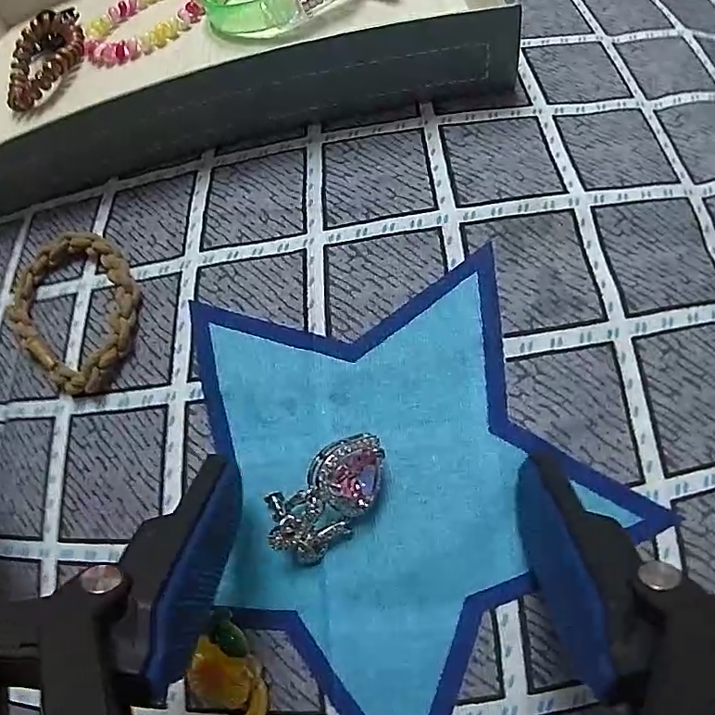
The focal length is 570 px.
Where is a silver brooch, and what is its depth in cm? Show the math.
Location: (343, 486)
Edge pixels: (271, 547), (384, 453)
Span in the image = √((384 - 271)² + (547 - 453)²) = 147 px
Actual span ≈ 3.3 cm
Distance from the camera = focal length · actual span / span in the image = 570 · 3.3 / 147 = 12.8 cm
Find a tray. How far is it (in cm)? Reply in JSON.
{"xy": [399, 52], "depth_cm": 16.7}
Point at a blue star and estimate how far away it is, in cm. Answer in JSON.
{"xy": [383, 620], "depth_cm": 11.4}
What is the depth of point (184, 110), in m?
0.172
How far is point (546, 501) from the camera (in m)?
0.100
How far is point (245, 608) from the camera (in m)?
0.118
